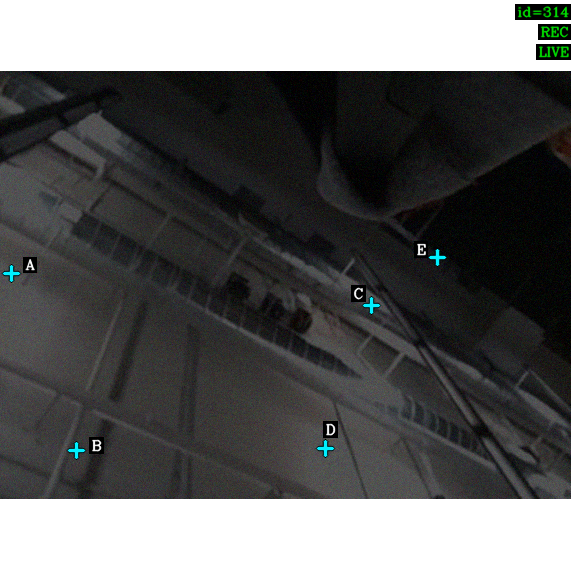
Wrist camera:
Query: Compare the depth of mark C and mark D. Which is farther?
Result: mark C
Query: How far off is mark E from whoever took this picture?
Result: around 14.4 ft
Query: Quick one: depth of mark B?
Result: around 8.1 ft
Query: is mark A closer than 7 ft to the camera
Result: no
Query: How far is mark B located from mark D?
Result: around 5.2 ft
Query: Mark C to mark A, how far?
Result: around 8.1 ft
